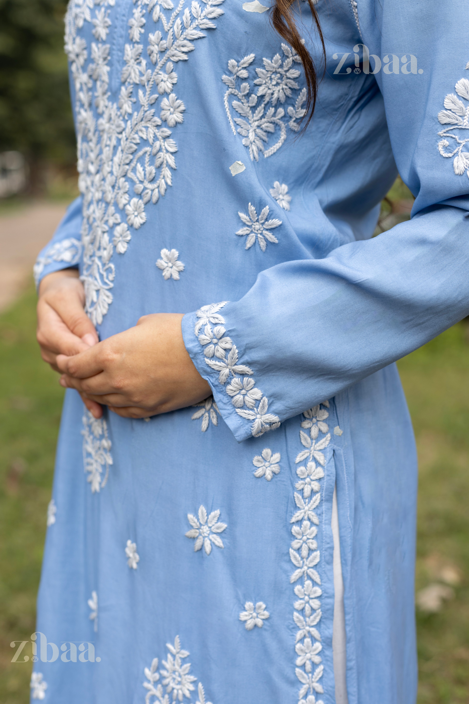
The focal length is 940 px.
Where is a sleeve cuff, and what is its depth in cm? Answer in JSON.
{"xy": [226, 372], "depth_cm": 87.8}
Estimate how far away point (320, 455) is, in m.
0.92
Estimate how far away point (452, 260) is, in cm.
83.5
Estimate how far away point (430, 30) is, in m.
0.83
